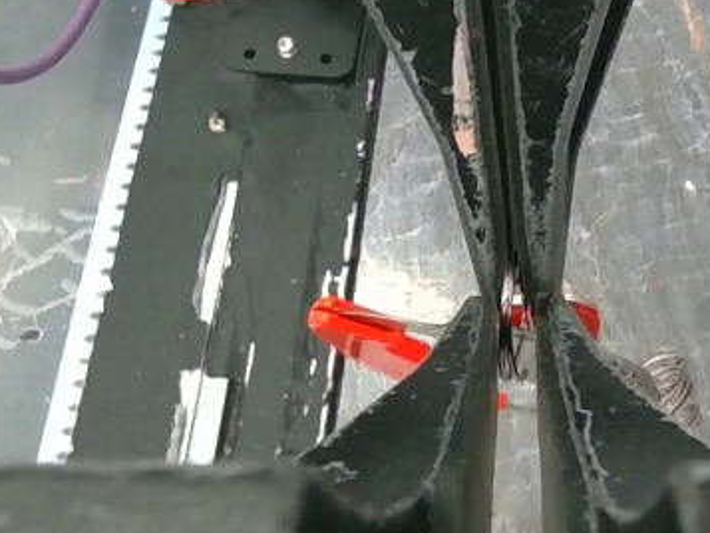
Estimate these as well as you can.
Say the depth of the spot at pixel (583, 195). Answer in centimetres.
Approximately 41.4 cm.
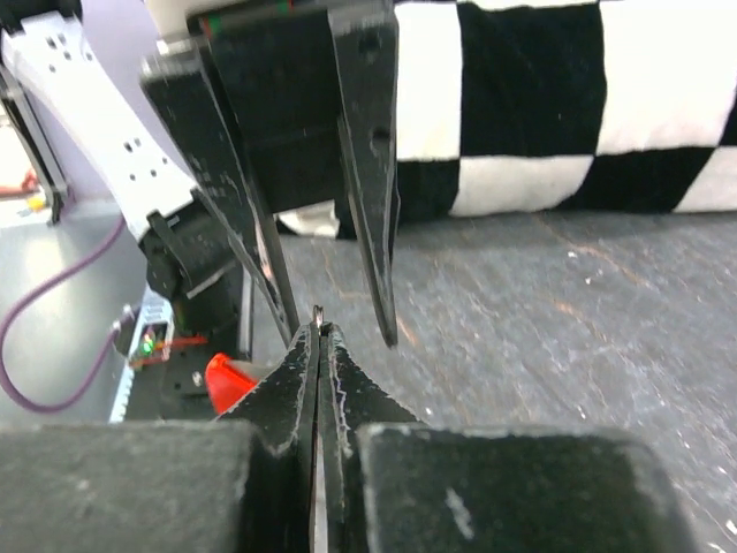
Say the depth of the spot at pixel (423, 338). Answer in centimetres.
Approximately 51.6 cm.
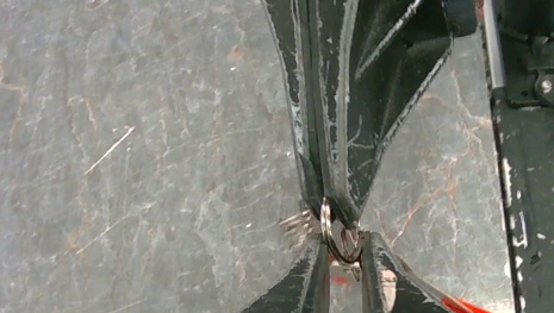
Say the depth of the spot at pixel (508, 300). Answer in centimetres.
Approximately 37.2 cm.
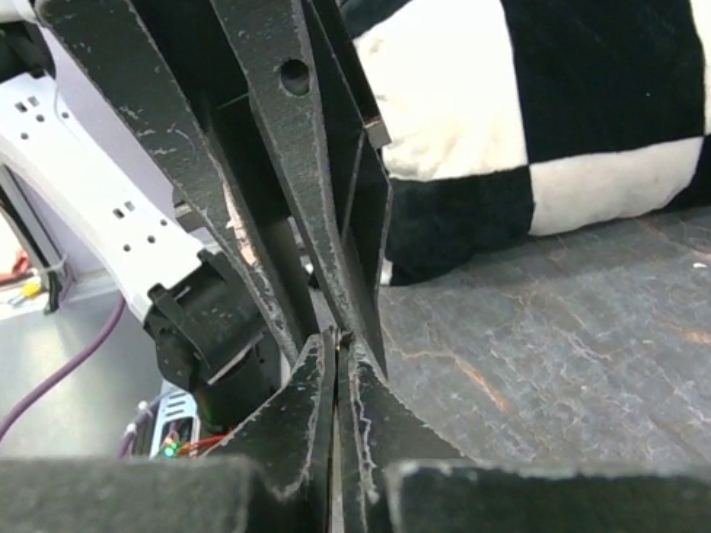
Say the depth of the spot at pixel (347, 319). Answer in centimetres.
Approximately 16.0 cm.
